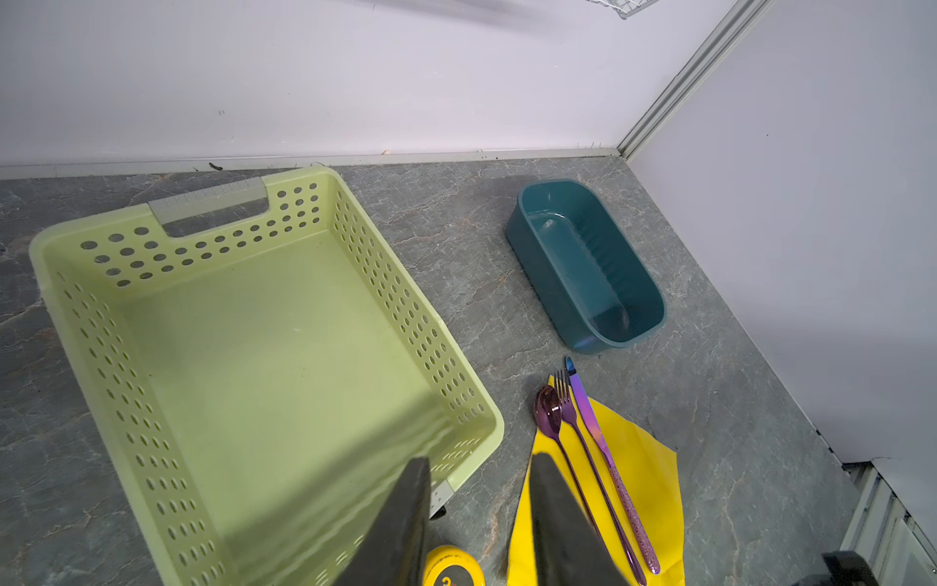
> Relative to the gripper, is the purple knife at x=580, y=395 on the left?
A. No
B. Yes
A
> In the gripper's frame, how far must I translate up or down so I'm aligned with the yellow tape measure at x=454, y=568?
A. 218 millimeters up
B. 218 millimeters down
B
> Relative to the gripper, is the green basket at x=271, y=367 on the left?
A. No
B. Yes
B
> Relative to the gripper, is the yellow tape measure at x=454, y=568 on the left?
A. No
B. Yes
B
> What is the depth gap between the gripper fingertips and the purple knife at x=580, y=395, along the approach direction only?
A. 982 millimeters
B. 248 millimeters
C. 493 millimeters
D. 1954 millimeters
B
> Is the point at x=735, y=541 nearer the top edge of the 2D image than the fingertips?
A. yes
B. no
B
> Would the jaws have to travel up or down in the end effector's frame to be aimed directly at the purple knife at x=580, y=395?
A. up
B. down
B
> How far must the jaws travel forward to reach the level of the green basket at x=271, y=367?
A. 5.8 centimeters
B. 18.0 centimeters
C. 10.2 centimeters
B
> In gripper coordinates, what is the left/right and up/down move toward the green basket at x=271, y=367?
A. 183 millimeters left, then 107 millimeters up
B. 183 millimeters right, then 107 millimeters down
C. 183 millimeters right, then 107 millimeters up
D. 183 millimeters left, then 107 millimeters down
D
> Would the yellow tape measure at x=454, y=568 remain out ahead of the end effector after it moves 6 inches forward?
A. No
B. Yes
A
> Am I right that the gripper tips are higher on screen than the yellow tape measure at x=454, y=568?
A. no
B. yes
B
